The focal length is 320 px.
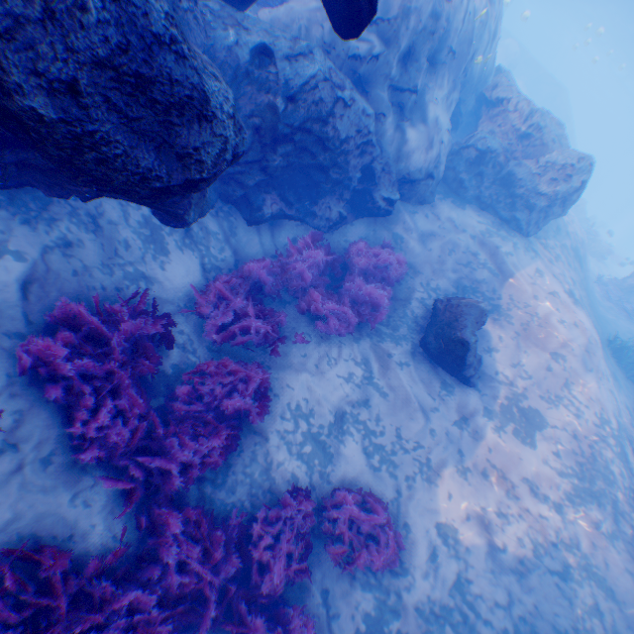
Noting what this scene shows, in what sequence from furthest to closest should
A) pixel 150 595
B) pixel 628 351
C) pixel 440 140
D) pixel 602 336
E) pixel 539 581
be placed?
pixel 602 336
pixel 628 351
pixel 440 140
pixel 539 581
pixel 150 595

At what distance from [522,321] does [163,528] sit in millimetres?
9657

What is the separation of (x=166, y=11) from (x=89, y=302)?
155 inches

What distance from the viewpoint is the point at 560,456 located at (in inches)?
288

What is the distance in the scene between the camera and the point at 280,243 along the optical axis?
8.47 metres

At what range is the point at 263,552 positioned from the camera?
15.9 feet

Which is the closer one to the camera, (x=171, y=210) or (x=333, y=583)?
(x=171, y=210)

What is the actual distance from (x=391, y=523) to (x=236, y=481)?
9.36ft

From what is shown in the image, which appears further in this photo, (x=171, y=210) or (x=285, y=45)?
(x=285, y=45)

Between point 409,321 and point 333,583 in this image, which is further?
point 409,321

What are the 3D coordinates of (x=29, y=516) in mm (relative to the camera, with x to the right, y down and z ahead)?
(-3060, 2123, 3371)

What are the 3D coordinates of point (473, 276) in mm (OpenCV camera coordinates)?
(4760, -1224, 9672)

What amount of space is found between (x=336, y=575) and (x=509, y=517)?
12.1 ft

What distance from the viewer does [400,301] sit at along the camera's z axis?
8.99 metres

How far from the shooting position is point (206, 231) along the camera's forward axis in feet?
24.6

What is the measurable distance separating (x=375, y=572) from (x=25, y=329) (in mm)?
6705

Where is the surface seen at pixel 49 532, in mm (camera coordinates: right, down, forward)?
(-2921, 2348, 3455)

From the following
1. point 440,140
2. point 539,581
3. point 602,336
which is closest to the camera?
point 539,581

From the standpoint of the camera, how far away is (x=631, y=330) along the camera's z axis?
15609 millimetres

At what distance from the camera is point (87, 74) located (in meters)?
2.66

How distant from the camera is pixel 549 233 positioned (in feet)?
43.7

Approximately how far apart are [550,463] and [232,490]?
22.9 feet

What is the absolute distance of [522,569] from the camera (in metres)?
5.95
